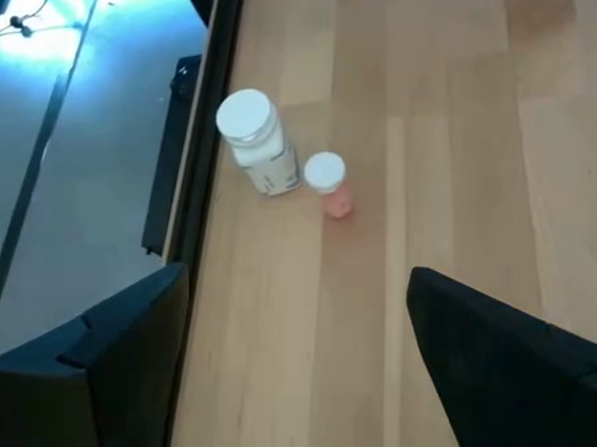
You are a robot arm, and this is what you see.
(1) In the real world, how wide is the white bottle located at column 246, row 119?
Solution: ~38 millimeters
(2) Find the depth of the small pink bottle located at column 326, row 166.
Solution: ~282 millimeters
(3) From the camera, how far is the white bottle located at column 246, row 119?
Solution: ~290 millimeters
